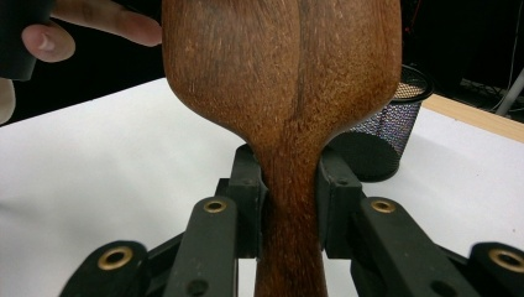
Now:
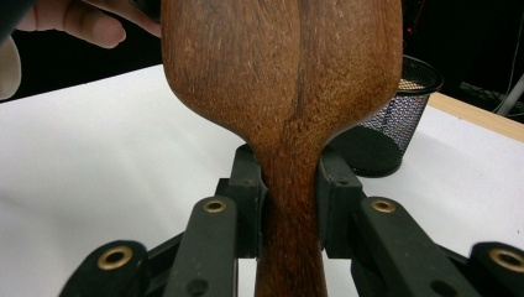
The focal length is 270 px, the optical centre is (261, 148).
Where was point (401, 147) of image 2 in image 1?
[397, 152]
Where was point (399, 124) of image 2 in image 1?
[394, 130]
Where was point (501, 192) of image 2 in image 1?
[497, 192]
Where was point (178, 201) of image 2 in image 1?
[184, 211]
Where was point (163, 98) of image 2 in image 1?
[166, 111]
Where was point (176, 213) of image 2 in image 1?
[182, 224]
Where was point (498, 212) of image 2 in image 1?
[495, 211]
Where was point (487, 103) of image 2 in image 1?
[488, 99]
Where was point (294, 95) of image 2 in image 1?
moved
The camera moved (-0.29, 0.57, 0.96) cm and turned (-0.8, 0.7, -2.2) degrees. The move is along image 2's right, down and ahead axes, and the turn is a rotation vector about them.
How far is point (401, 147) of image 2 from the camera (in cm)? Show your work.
Match in image 1: (397, 152)
Lens distortion: small
Corrected for the turn = (397, 152) rotated by (0.8, -0.7, 2.2) degrees = (393, 153)
Disparity in x = 393 - 401 = -8 px, too small to triangulate
Depth by eye ≈ 25.3 cm
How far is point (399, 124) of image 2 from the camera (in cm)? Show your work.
Match in image 1: (394, 130)
Lens distortion: small
Corrected for the turn = (394, 130) rotated by (0.8, -0.7, 2.2) degrees = (391, 131)
Disparity in x = 391 - 399 = -8 px, too small to triangulate
Depth by eye ≈ 23.0 cm
